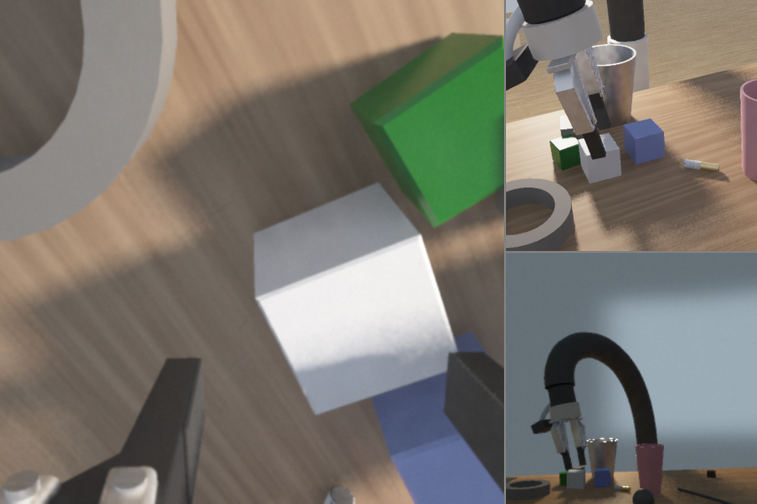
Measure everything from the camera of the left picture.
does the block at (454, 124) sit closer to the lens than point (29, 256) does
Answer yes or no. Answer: Yes.
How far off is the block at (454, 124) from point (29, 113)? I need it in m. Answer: 0.113
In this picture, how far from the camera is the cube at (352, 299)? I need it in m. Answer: 0.116
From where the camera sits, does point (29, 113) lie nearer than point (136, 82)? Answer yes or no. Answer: No.
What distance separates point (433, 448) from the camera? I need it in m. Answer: 0.138
